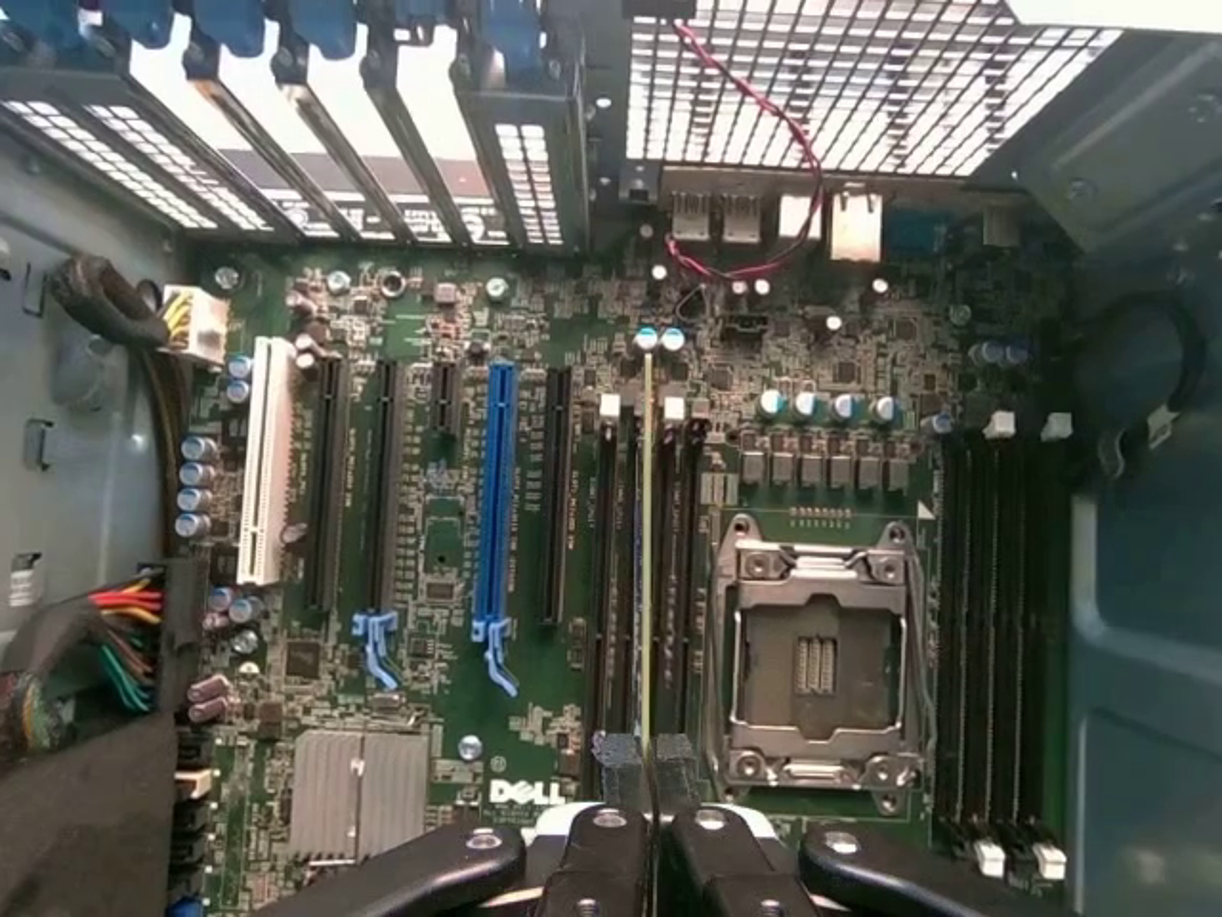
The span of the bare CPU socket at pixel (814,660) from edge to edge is 8 centimeters.
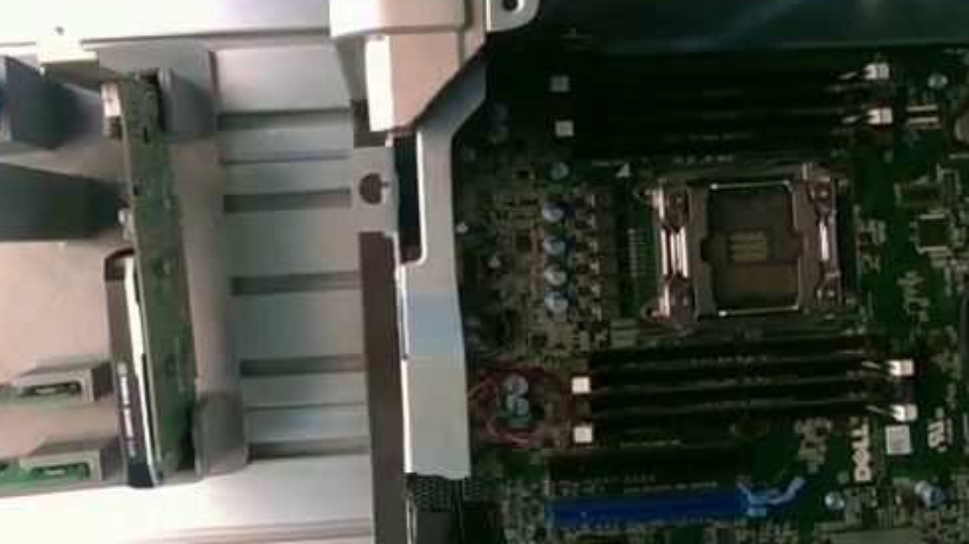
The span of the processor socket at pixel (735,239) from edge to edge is 9 centimeters.
